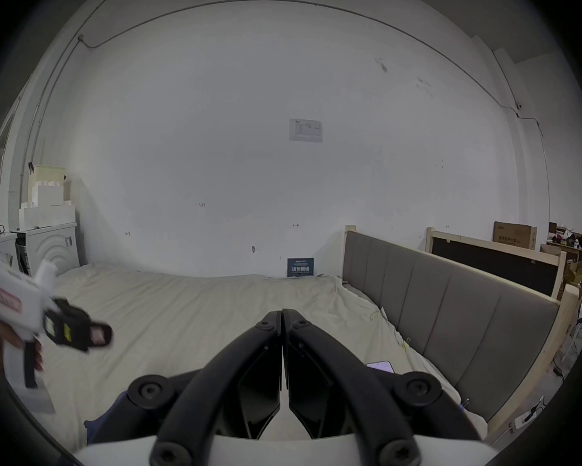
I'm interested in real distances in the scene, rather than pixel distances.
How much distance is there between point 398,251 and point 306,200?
2.277ft

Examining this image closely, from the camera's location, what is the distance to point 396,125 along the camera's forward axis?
1201 millimetres

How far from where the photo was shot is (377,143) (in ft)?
3.941

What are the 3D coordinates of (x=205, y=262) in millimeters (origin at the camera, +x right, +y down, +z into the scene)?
(-558, 193, 1149)

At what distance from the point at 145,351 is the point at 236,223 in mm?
878

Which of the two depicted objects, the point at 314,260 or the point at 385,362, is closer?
the point at 385,362

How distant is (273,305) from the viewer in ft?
2.602

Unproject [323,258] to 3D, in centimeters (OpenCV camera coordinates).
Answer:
(21.9, 17.3, 125.3)

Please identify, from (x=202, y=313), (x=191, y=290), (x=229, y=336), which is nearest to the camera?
(x=229, y=336)

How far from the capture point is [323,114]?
1.127 meters

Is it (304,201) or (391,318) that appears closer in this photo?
(391,318)

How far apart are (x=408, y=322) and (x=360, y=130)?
123.9 centimetres

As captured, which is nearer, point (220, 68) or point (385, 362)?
point (385, 362)

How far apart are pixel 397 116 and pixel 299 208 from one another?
1142mm

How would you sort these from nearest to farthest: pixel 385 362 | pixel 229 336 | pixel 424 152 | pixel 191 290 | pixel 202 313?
pixel 385 362 → pixel 229 336 → pixel 202 313 → pixel 191 290 → pixel 424 152

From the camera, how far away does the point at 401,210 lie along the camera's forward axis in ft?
4.237

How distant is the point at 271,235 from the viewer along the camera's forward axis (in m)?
1.190

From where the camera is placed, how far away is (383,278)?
694 millimetres

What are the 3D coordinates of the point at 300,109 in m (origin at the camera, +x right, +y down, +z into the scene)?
(0.068, -0.832, 1.103)

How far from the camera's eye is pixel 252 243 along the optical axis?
1179 millimetres

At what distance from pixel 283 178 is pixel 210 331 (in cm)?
93.5

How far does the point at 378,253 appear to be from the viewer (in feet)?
2.477

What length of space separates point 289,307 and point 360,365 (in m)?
0.777
